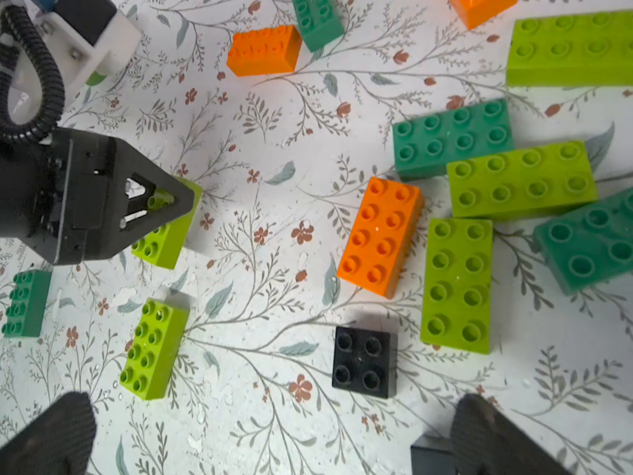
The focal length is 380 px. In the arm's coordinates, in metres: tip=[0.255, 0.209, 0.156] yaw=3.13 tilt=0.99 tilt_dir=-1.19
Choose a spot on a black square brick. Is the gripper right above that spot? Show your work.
Black square brick: at (363, 362)
Going straight down, the gripper lands at: (410, 400)
Error right in the picture ≈ -0.018 m
Error up in the picture ≈ 0.018 m
Picture right, in the arm's axes = (cos(yaw), sin(yaw)) = (cos(3.13), sin(3.13)) = (-1.000, 0.012)
Picture up, in the arm's axes = (-sin(yaw), cos(yaw)) = (-0.012, -1.000)
Move = error right × picture right + error up × picture up = -0.018 × (-1.000, 0.012) + 0.018 × (-0.012, -1.000) = (0.018, -0.018) m
Goal = tip + move = (0.255, 0.209) + (0.018, -0.018) = (0.273, 0.191) m
Distance to move = √(0.018² + (-0.018)²) = 0.025 m
Lined up (within 0.02 m)? 0.025 ≥ 0.02, so no
